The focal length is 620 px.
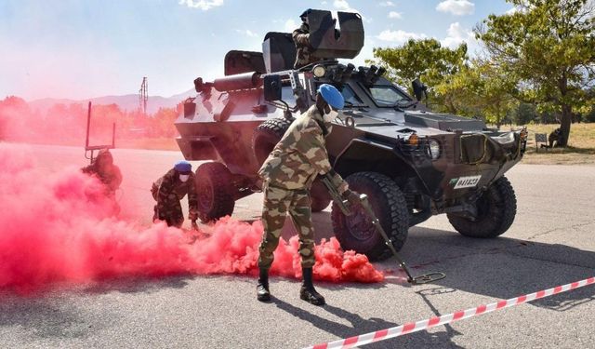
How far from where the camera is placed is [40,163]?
20.1m

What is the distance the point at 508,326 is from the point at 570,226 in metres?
4.32

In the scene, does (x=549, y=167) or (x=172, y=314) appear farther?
(x=549, y=167)

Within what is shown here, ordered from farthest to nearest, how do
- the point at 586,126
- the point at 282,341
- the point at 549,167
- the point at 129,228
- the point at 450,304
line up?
the point at 586,126, the point at 549,167, the point at 129,228, the point at 450,304, the point at 282,341

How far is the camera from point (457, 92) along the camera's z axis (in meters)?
30.0

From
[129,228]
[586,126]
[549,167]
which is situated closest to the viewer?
[129,228]

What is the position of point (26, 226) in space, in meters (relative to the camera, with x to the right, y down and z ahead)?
(-2.46, 0.47, 5.65)

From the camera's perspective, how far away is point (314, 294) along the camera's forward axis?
4816mm

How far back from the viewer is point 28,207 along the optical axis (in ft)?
19.7

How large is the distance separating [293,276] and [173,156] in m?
20.4

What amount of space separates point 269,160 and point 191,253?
161cm

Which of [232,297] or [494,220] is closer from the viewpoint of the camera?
[232,297]

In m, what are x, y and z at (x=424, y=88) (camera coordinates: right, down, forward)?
(1.68, -1.13, 8.24)

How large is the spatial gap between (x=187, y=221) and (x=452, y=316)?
5314 mm

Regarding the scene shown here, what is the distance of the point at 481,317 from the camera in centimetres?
439

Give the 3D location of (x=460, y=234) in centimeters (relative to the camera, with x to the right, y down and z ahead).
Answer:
(203, 75, 775)

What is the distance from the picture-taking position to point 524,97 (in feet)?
80.4

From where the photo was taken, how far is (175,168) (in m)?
7.07

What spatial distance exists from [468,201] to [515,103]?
2152 centimetres

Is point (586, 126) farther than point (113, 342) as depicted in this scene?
Yes

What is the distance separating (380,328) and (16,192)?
4.34 meters

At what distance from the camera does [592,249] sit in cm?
660

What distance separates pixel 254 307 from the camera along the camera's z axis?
4703 millimetres
